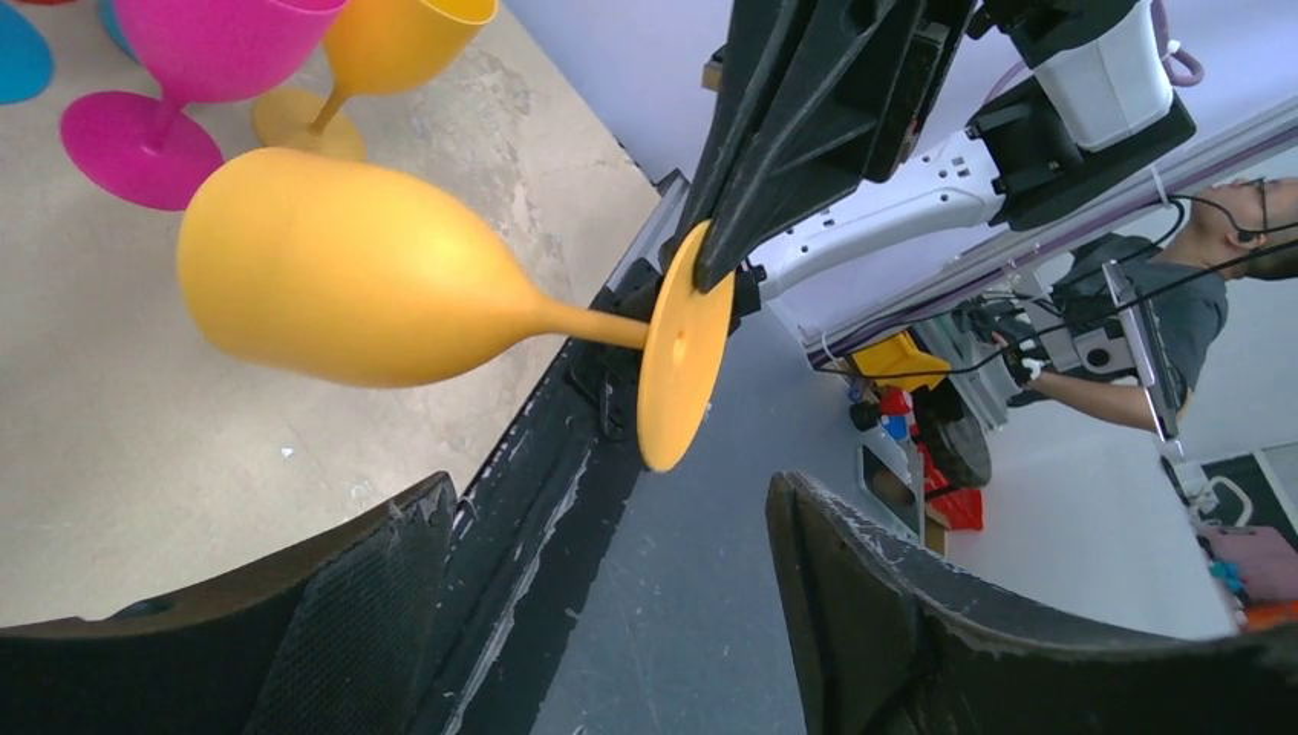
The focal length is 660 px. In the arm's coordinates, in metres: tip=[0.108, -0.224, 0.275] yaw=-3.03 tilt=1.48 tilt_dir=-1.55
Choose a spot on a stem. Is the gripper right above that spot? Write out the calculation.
Stem: pixel (340, 95)
Spot straight below the gripper: (229, 662)
Offset right in the picture ≈ -0.065 m (as if seen from straight overhead; perspective puts the point's pixel right of the landing spot)
Offset up in the picture ≈ 0.318 m
Picture right, in the arm's axes = (cos(yaw), sin(yaw)) = (cos(-3.03), sin(-3.03)) = (-0.994, -0.111)
Picture up, in the arm's axes = (-sin(yaw), cos(yaw)) = (0.111, -0.994)
Move = offset right × picture right + offset up × picture up = -0.065 × (-0.994, -0.111) + 0.318 × (0.111, -0.994) = (0.100, -0.309) m
New position = tip + move = (0.108, -0.224) + (0.100, -0.309) = (0.208, -0.533) m
Length of the move = √(0.100² + (-0.309)²) = 0.325 m
Lined up (within 0.02 m)? 0.325 ≥ 0.02, so no
